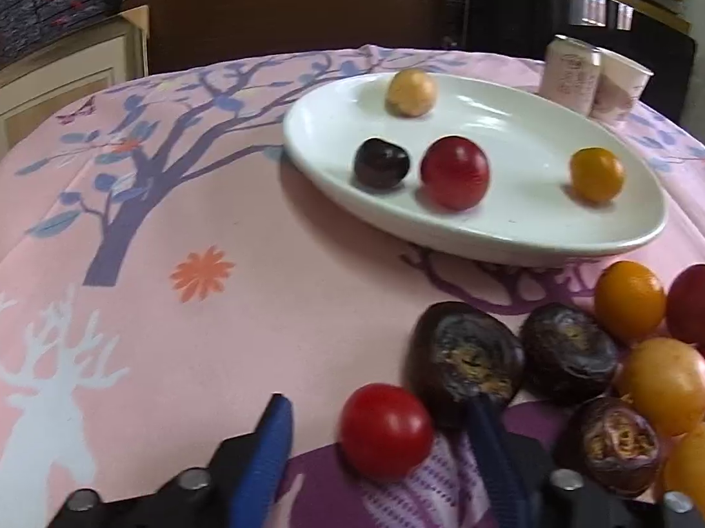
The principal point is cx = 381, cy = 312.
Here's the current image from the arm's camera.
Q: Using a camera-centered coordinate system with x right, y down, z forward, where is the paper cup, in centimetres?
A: 27.4, -25.3, 33.0
